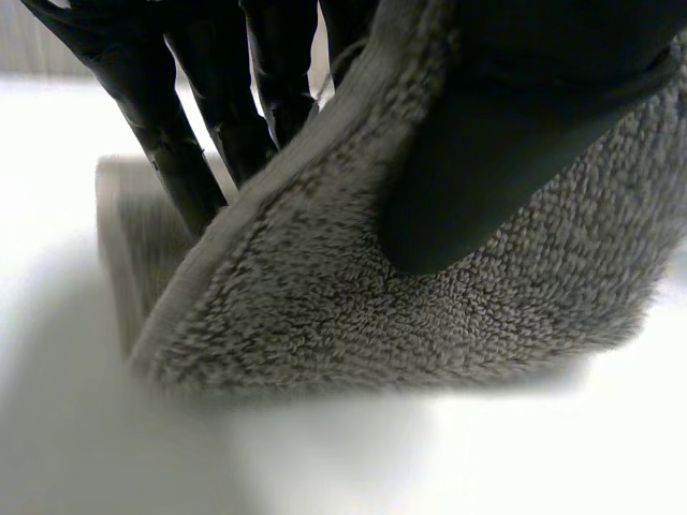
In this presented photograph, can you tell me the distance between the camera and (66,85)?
52.1 cm
